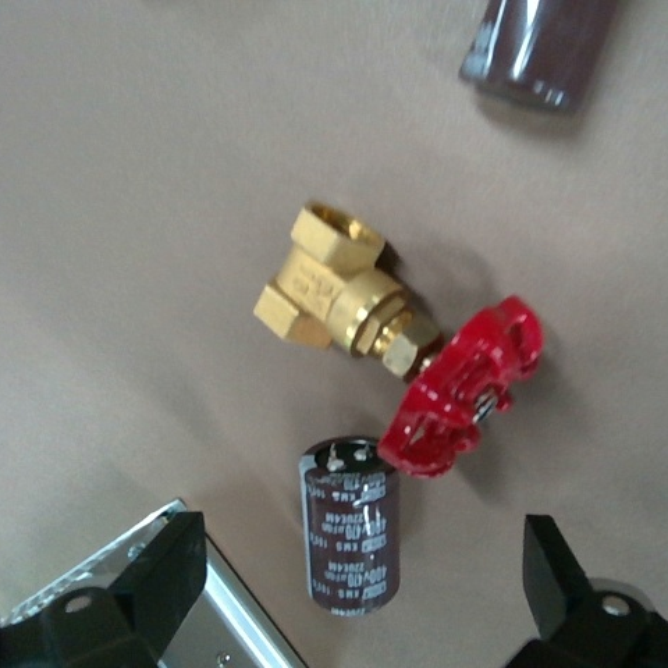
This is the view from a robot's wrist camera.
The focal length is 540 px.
**To line the red handwheel up horizontally with the dark capacitor in the image, which way should it not slide, right or left?**
right

**Numbering the items starting from the image's right edge, which gets number 1, the brass valve or the red handwheel?**
the red handwheel

**If the photo were read like a map with north at the top, which of the dark capacitor or the brass valve would be further north?**
the brass valve

